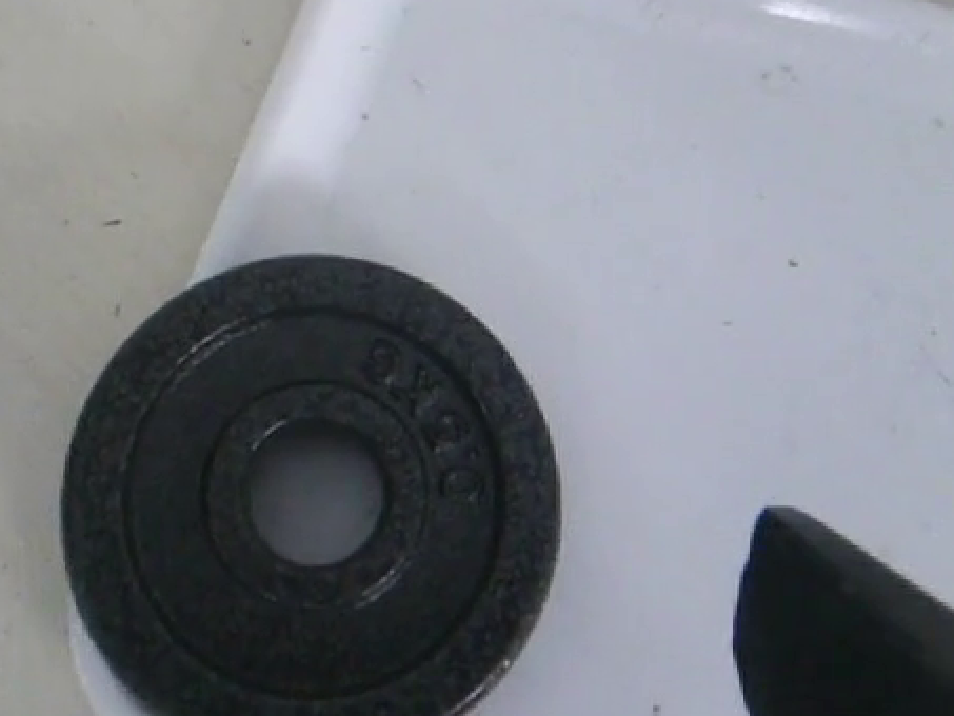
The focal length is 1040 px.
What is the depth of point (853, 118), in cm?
22.4
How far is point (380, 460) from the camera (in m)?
0.191
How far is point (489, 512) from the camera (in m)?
0.191
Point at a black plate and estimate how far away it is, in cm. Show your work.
Pixel: (159, 535)
Endpoints: (66, 481), (558, 539)
Span in the image = sqrt((558 - 66)^2 + (539 - 481)^2) = 495 px
Actual span: about 8.9 cm
Depth = focal length * actual span / span in the image = 1040 * 8.9 / 495 = 18.7 cm
